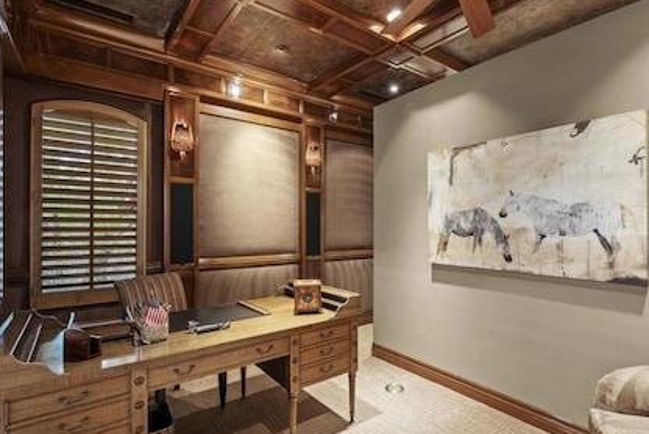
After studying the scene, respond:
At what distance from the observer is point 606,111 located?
2.28 m

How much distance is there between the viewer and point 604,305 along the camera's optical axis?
2261mm

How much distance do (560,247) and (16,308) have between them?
4348mm

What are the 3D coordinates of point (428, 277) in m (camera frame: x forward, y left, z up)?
(3.57, -1.06, -0.60)

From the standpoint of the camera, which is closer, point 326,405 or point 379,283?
point 326,405

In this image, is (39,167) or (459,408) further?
(39,167)

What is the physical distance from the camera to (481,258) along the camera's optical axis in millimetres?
3000

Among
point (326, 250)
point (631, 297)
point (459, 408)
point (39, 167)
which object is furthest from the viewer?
point (326, 250)

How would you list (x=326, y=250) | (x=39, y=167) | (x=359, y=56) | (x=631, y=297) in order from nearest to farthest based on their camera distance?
(x=631, y=297)
(x=39, y=167)
(x=359, y=56)
(x=326, y=250)

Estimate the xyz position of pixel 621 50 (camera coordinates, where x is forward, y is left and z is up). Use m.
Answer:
(2.21, -1.93, 1.07)

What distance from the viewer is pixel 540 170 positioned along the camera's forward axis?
2595 millimetres

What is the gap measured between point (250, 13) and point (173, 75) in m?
1.18

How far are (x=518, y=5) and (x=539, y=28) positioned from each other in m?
0.71

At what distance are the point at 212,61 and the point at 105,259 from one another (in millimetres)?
2344

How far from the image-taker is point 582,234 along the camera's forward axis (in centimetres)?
233

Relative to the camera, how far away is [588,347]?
7.64 feet

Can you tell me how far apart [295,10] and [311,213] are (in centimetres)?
256

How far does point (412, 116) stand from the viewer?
379 cm

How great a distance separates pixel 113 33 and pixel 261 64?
1.47 m

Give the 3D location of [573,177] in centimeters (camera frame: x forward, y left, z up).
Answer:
(240, -174, 27)

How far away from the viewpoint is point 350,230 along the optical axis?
219 inches

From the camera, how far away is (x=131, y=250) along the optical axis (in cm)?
384
